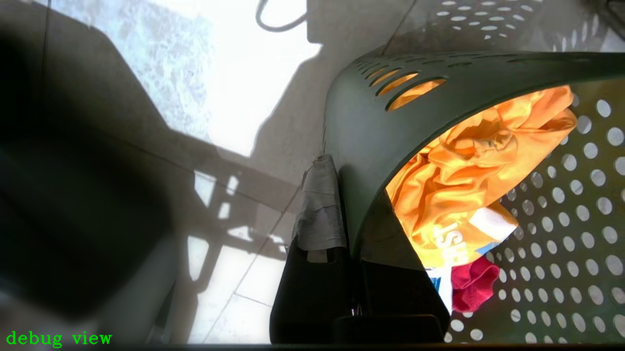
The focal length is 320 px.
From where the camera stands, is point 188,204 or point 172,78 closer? point 172,78
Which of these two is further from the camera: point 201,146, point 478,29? point 201,146
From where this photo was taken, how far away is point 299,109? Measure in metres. around 0.403 meters
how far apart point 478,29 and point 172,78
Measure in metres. around 0.366 meters
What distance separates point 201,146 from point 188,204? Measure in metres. around 0.107 meters
